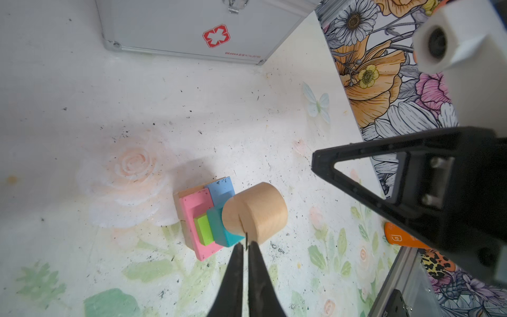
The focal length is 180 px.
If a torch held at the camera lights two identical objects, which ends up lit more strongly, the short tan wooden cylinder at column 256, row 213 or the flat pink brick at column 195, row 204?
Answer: The short tan wooden cylinder.
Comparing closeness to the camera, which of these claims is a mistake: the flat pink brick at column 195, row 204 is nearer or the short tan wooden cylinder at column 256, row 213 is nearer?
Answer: The flat pink brick is nearer.
